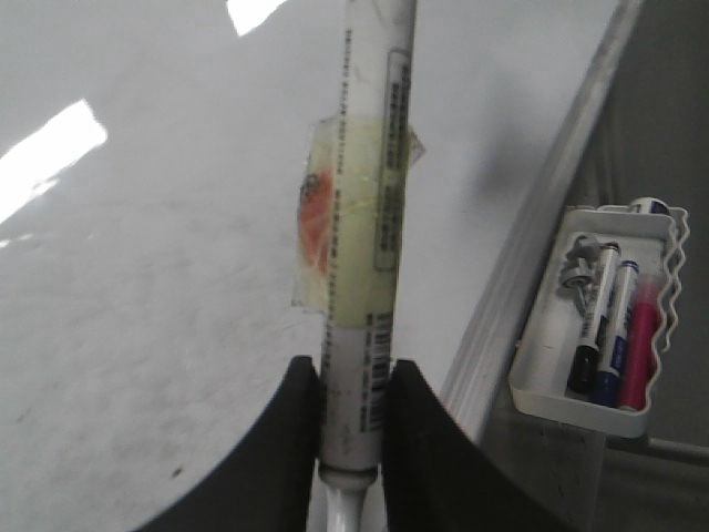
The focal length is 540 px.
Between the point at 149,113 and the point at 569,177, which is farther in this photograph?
the point at 569,177

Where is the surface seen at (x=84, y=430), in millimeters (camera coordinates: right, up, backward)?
(-76, -52, -154)

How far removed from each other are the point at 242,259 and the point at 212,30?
11.7 centimetres

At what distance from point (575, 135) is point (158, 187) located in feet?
0.824

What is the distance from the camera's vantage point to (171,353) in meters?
0.176

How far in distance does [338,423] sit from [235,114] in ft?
0.563

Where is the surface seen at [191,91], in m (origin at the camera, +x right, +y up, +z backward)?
(-0.069, 0.064, -0.231)

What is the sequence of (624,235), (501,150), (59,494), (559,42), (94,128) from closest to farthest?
(59,494) → (94,128) → (501,150) → (559,42) → (624,235)

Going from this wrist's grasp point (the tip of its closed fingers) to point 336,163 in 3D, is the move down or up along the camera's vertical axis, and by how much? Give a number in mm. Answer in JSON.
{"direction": "up", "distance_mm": 47}

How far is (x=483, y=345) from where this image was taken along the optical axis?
0.226 m

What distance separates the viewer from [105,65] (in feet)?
0.714

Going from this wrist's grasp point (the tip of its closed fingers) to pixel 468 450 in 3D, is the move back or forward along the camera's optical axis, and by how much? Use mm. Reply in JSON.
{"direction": "back", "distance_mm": 36}

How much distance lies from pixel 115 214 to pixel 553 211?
212 mm

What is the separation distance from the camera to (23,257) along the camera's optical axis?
0.170 meters

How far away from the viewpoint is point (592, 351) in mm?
403

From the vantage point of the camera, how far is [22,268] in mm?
168

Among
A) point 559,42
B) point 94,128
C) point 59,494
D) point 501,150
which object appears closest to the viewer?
point 59,494

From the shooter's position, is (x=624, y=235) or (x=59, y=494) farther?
(x=624, y=235)

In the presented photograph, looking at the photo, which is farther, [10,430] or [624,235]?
[624,235]

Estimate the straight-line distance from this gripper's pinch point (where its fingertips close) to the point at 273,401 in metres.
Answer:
0.028

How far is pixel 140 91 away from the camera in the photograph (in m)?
0.220

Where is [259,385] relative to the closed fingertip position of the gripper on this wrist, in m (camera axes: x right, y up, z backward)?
(-0.031, -0.014, -0.067)

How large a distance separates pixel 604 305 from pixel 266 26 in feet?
1.073

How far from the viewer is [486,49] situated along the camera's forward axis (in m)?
0.352

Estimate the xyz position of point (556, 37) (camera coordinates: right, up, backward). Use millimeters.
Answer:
(146, 150, -400)

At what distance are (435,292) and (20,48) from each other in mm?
186

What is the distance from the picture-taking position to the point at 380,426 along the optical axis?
3.90 inches
